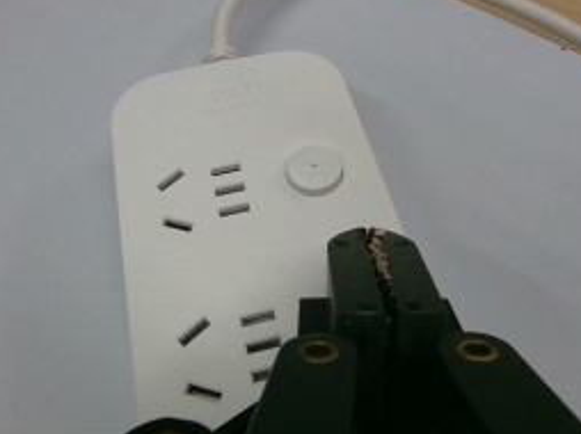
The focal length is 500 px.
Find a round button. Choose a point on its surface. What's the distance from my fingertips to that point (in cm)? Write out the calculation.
Where the fingertips would meet: at (367, 284), depth ≈ 11.2 cm
Round button: at (314, 167), depth ≈ 12.7 cm
Forward = object depth - fingertip depth = 12.7 - 11.2 = 1.5 cm
Right of the fingertips ≈ -1.2 cm
Down from the fingertips ≈ -2.9 cm
Distance = √(forward² + right² + down²) = √(1.5² + (-1.2)² + (-2.9)²) = 3.5 cm
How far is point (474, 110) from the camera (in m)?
0.179
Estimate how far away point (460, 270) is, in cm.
14.9
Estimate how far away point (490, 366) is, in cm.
6.6
